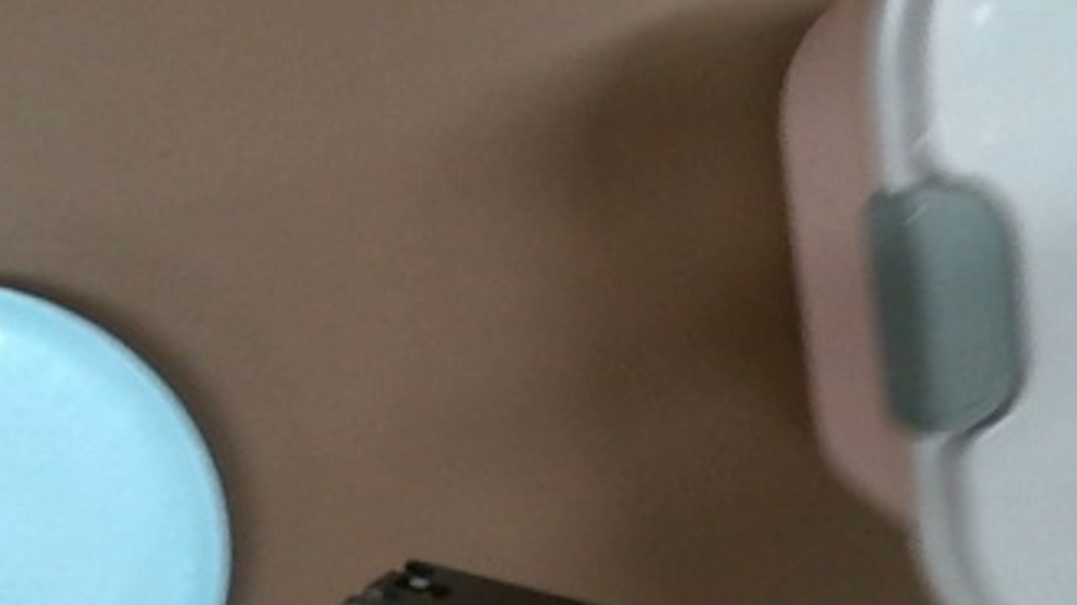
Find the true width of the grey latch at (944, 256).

35 millimeters

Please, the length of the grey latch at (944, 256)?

65 millimeters

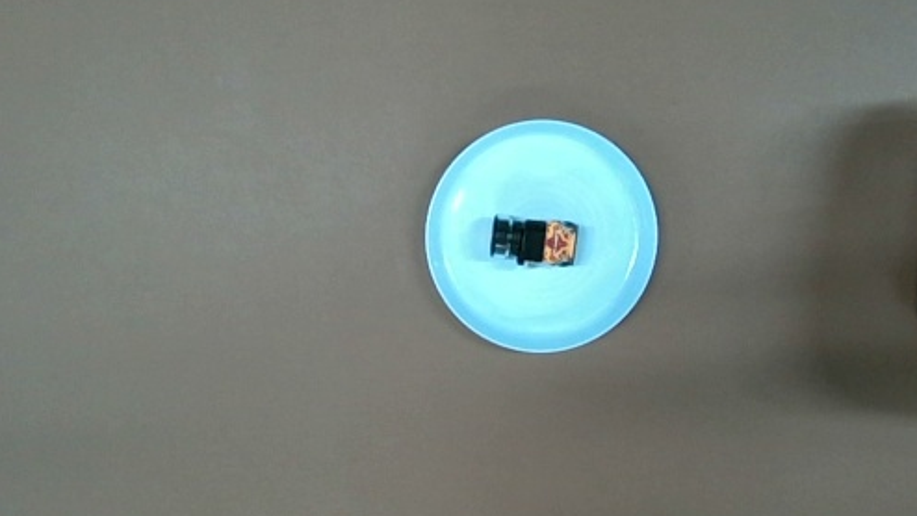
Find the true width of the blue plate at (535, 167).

186 millimeters

